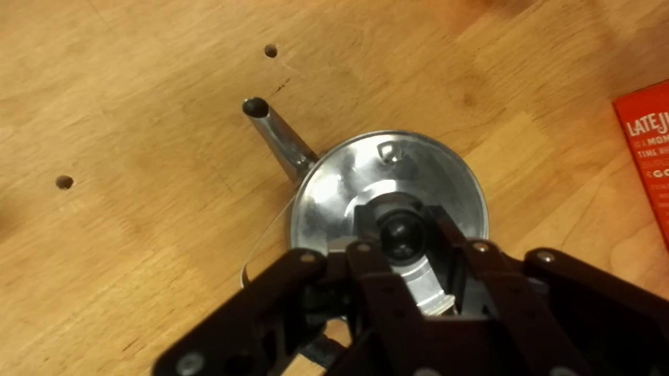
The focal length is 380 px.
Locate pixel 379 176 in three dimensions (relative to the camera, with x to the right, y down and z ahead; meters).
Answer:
(0.021, -0.007, 0.186)

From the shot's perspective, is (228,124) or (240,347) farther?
(228,124)

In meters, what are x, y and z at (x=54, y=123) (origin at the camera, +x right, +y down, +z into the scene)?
(-0.181, -0.043, 0.246)

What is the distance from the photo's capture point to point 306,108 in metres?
0.274

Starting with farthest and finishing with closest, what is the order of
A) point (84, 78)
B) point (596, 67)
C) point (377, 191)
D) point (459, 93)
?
1. point (596, 67)
2. point (459, 93)
3. point (84, 78)
4. point (377, 191)

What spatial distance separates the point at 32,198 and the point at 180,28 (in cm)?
14.5

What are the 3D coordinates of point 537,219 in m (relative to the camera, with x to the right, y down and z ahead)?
(0.156, 0.022, 0.298)

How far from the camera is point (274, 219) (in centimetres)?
26.4

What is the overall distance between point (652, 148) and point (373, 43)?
23.1cm

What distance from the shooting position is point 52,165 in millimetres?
244

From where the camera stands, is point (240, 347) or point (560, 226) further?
point (560, 226)

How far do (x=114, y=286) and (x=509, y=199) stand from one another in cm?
28.5

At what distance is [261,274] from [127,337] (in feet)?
0.610

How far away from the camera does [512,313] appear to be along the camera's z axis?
8.9 centimetres

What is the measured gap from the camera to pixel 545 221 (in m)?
0.299

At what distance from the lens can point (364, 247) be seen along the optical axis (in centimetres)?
12.7

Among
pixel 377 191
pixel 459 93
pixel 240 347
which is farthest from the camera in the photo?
pixel 459 93

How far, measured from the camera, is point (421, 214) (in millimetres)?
169

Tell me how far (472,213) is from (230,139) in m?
0.165

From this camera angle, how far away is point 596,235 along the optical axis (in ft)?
1.004

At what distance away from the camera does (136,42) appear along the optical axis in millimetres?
258

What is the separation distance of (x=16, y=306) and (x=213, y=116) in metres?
0.168

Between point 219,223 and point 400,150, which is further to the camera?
point 219,223
